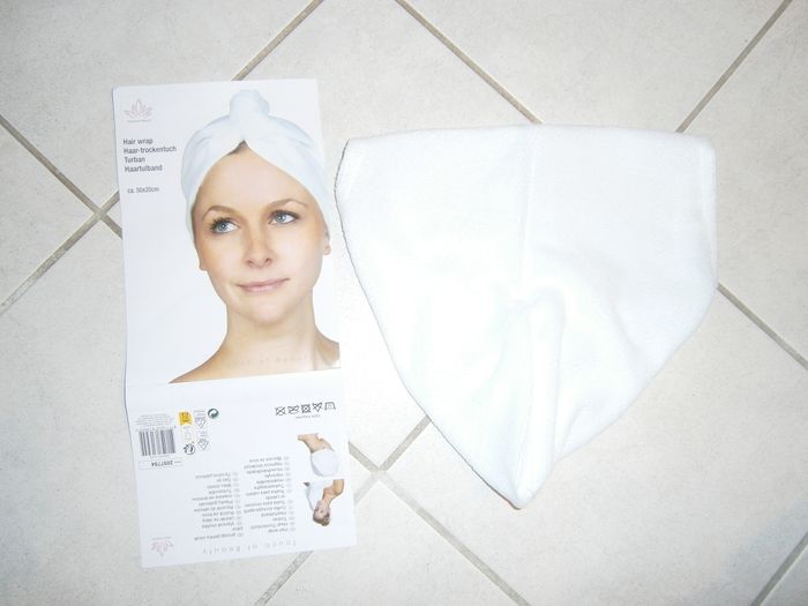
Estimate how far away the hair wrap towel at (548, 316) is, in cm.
51.1
